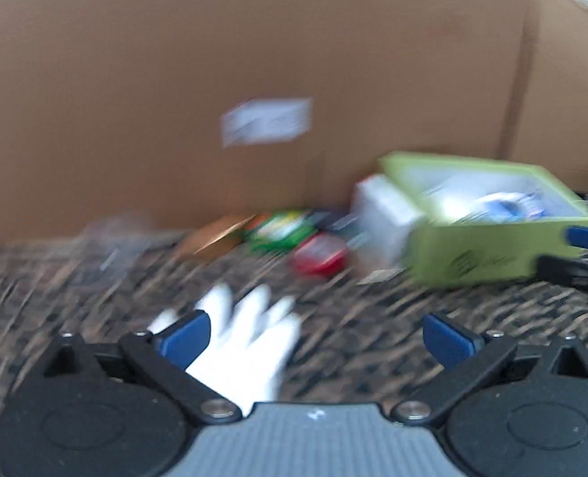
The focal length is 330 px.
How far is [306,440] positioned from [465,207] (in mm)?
415

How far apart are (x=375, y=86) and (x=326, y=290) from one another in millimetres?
240

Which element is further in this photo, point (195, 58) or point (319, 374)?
point (195, 58)

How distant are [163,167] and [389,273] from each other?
269 mm

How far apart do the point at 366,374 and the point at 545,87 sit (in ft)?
1.783

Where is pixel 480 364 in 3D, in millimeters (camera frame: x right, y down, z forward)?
(47, 33, 71)

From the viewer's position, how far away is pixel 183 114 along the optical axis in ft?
1.042

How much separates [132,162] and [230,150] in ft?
0.369

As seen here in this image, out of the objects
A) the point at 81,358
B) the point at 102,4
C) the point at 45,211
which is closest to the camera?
the point at 81,358

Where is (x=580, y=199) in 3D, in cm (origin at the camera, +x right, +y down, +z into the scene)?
(69.1, -9.1, 57.3)

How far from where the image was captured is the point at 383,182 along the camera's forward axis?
39.3cm

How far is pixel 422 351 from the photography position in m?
0.260

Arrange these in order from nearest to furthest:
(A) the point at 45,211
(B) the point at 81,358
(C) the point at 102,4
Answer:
(B) the point at 81,358 → (C) the point at 102,4 → (A) the point at 45,211

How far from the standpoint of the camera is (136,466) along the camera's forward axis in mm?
39

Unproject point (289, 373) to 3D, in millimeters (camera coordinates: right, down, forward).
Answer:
(-4, 105, 241)

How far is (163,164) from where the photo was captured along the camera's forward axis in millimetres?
342

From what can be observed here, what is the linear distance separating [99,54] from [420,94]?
1.238 feet

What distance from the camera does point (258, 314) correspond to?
290mm

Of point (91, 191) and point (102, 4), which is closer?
point (102, 4)

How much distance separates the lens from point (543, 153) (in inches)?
18.86

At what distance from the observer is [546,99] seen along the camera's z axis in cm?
41.3

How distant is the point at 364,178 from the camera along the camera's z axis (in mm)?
421

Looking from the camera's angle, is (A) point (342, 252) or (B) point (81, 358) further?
(A) point (342, 252)
